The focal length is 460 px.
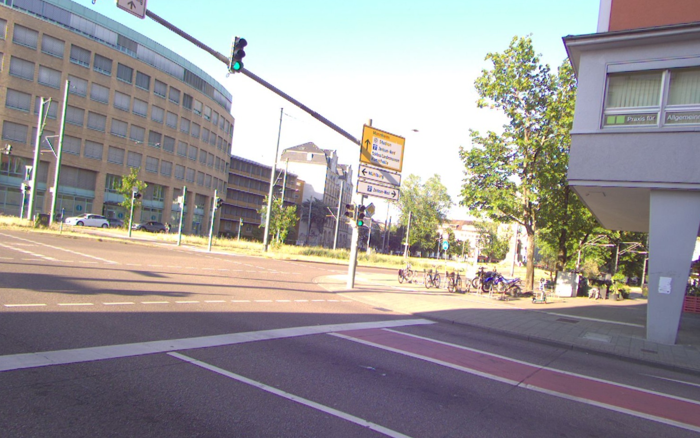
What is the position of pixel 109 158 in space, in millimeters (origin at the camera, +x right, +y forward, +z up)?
(-31464, 64021, 7495)

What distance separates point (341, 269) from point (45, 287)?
69.5 ft

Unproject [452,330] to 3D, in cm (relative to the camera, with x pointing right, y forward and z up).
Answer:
(252, 1106, -261)

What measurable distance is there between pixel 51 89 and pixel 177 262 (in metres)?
51.1

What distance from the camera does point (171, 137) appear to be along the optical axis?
237 feet

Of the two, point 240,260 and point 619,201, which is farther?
point 240,260

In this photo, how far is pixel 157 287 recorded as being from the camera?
11.1 m

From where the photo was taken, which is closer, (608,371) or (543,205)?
(608,371)

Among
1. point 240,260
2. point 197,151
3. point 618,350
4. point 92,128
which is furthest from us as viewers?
point 197,151

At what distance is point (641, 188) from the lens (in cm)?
1244

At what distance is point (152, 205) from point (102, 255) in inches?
2257

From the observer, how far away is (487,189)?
26.4m

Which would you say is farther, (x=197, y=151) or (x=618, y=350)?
(x=197, y=151)

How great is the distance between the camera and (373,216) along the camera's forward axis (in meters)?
18.2

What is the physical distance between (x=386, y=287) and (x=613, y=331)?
31.9 ft

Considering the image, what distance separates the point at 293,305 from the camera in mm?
11177

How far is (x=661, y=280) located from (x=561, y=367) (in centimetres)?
615

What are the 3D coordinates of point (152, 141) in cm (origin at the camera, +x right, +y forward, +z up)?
(-2815, 6955, 1055)

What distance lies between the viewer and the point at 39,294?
27.1ft

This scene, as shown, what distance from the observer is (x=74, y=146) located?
60.6m

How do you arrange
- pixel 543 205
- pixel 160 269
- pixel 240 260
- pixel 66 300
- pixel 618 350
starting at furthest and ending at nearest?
pixel 543 205 → pixel 240 260 → pixel 160 269 → pixel 618 350 → pixel 66 300

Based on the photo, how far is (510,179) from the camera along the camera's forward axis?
2583cm

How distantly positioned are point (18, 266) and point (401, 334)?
923 cm
